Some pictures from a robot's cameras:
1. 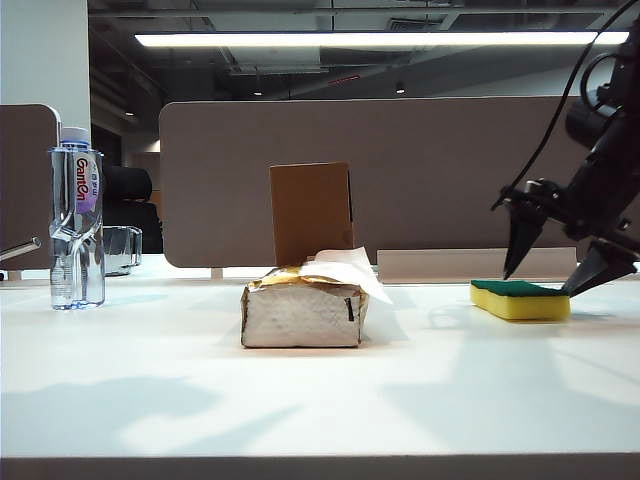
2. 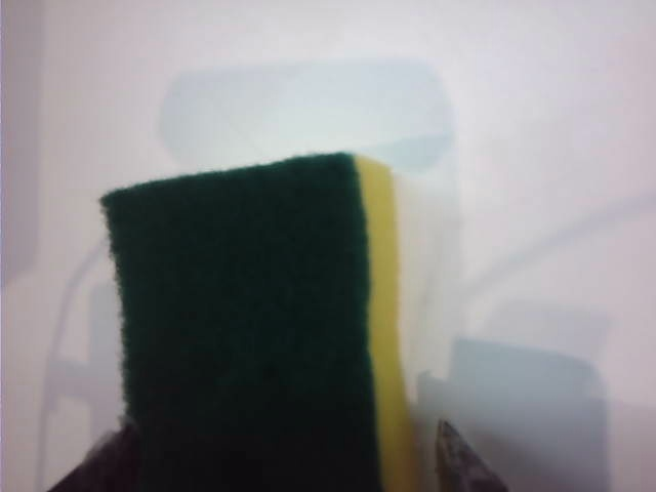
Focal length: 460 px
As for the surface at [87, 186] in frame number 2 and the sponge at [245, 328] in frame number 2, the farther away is the surface at [87, 186] in frame number 2.
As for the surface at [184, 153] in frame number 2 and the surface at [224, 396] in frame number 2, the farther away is the surface at [184, 153] in frame number 2.
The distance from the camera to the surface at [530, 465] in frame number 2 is 11.3 cm.
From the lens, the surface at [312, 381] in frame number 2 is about 11.2 cm away.
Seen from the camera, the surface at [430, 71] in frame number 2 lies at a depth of 12.2 cm.
